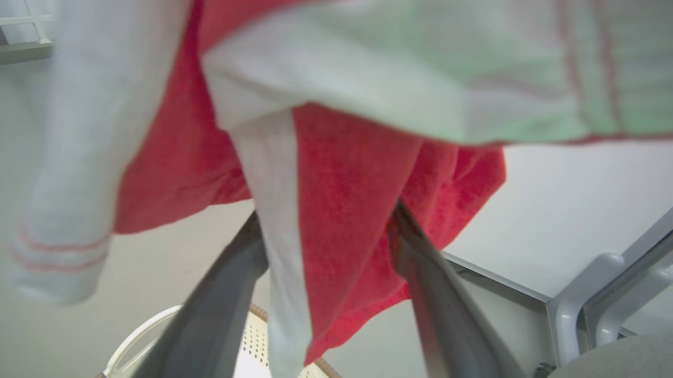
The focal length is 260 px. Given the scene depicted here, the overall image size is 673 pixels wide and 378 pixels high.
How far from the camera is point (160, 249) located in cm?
60.2

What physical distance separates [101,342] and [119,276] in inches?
5.53

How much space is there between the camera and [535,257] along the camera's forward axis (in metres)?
0.505

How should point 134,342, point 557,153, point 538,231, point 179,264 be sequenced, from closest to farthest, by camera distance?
point 134,342 → point 557,153 → point 538,231 → point 179,264

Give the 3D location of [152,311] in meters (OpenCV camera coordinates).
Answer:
(-0.355, 0.242, 0.487)

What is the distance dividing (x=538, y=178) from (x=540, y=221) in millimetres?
91

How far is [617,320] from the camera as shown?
474 mm

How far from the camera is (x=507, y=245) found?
52.2cm

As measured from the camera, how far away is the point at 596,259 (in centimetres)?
44.8

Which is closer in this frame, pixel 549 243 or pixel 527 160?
pixel 527 160

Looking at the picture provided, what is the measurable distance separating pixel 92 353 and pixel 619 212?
0.920 m

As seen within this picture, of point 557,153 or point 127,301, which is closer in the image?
point 557,153

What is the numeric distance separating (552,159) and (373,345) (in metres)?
0.458

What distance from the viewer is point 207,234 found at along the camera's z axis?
0.654 metres

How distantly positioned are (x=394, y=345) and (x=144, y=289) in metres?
0.520

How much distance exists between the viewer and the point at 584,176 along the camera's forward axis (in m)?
0.399

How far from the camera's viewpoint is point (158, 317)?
324mm

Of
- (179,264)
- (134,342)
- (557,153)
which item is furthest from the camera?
(179,264)

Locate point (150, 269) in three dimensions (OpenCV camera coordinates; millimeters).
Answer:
(-407, 182, 558)

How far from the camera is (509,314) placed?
579 mm

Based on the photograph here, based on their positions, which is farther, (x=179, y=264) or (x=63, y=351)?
(x=179, y=264)

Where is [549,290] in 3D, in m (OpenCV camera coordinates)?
(0.454, 0.219, 0.526)

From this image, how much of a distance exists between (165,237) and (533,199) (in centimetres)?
80.4
